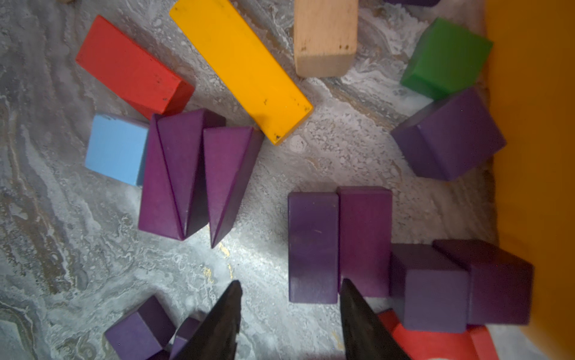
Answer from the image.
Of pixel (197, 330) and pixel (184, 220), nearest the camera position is pixel (197, 330).
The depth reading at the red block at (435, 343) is 0.113 metres.
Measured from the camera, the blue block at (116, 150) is 0.105 metres away.
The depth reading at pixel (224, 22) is 0.109 metres.
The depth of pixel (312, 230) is 0.117 metres.
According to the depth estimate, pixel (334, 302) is 0.119 metres from the camera.
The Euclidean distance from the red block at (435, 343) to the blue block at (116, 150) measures 0.199 metres.
